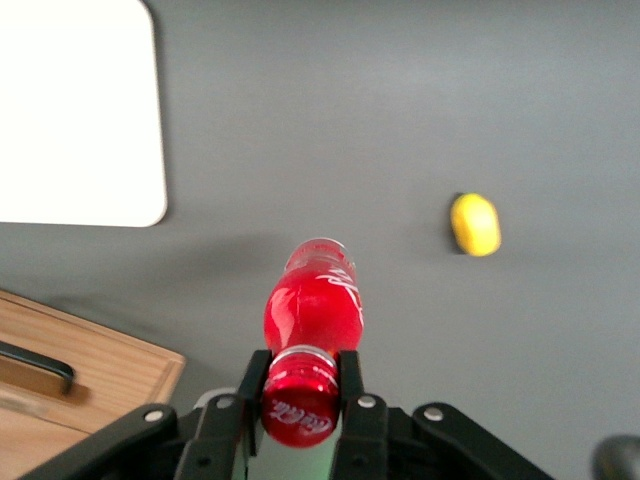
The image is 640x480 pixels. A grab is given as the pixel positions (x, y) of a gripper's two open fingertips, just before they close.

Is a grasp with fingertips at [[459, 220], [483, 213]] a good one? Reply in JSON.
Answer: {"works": false, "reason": "too_narrow"}

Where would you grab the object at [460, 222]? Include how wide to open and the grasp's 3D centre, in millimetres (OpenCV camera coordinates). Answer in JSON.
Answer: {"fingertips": [[439, 230], [504, 217]], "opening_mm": 88, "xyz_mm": [194, -22, 505]}

